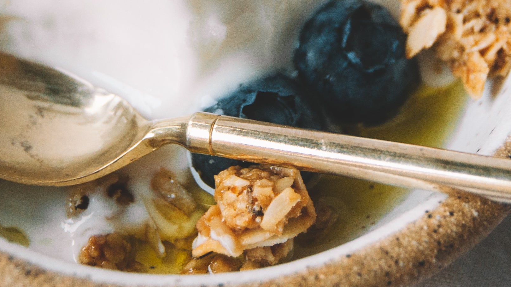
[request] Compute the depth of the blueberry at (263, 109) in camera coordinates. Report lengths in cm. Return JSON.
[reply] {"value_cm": 18.4}
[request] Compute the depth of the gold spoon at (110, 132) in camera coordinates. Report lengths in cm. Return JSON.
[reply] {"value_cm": 18.5}
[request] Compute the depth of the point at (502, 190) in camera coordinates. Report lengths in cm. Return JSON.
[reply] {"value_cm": 15.6}
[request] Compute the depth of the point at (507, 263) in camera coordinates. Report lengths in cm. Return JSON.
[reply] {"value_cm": 19.6}
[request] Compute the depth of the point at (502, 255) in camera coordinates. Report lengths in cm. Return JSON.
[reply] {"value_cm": 19.6}
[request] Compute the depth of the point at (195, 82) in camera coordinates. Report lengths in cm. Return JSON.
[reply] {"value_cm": 18.9}
